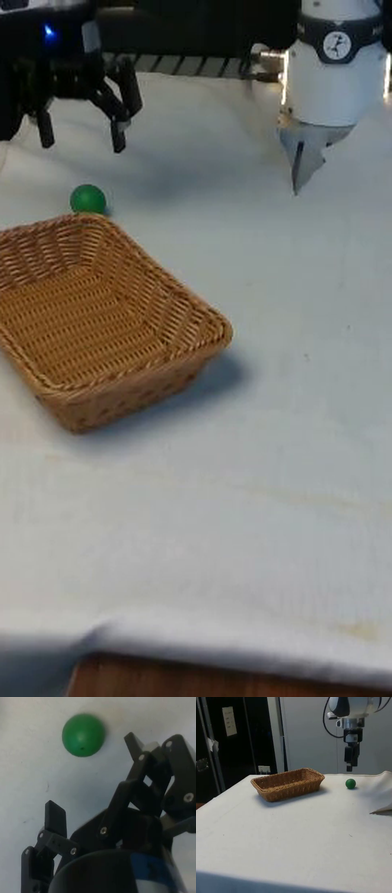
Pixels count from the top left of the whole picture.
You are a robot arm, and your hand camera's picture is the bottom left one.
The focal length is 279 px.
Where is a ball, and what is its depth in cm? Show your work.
Location: (83, 734)
Endpoints: (62, 735), (106, 735)
Span in the image = 106 - 62 = 44 px
True span ≈ 4.5 cm
Depth = focal length · true span / span in the image = 279 · 4.5 / 44 = 28.5 cm
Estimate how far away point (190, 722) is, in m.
0.301
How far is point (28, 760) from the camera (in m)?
0.340
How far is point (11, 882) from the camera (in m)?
0.523
